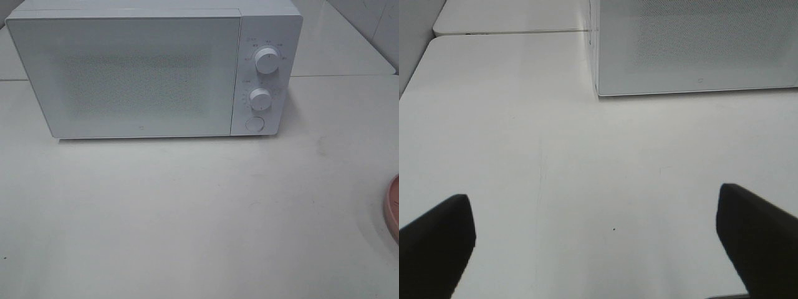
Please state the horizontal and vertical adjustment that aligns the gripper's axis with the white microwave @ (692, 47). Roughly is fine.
15 cm right, 3 cm up

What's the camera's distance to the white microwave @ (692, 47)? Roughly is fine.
48 cm

